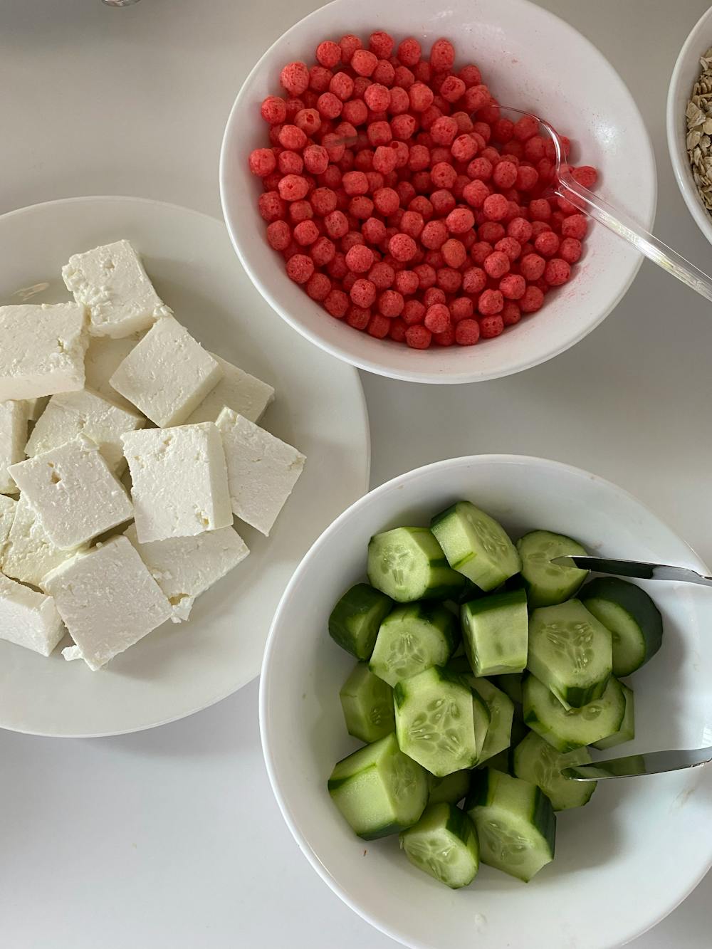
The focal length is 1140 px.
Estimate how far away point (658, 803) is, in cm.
47.4
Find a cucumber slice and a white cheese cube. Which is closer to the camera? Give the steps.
Cucumber slice: pixel (512, 823), depth ~ 45.8 cm
White cheese cube: pixel (107, 600), depth ~ 52.5 cm
Compare the depths: 45.8 < 52.5
Closer to the camera: cucumber slice
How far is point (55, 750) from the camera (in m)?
0.563
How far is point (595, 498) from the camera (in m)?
0.467
